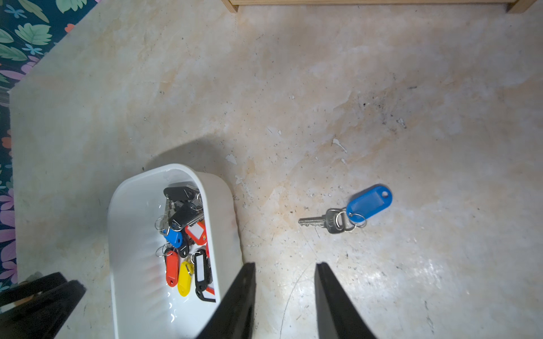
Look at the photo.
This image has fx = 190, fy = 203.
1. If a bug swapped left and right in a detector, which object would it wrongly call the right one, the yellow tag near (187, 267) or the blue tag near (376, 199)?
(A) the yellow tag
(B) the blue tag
A
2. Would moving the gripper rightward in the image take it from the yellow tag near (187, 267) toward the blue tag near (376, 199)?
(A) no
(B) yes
B
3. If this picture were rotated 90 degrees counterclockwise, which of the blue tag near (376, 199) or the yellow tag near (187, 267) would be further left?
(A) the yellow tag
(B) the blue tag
B
